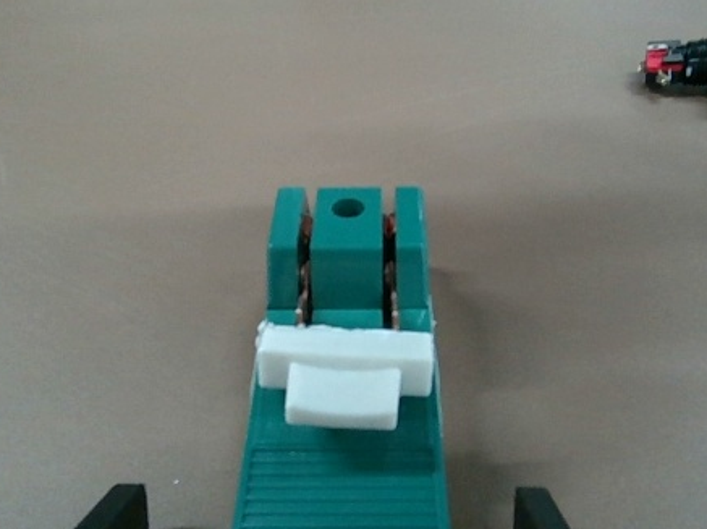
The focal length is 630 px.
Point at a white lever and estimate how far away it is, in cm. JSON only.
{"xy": [343, 372], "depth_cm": 13.2}
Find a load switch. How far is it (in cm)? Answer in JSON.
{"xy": [343, 419], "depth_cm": 12.5}
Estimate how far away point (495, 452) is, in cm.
16.9
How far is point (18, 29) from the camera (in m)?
0.396
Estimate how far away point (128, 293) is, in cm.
21.8
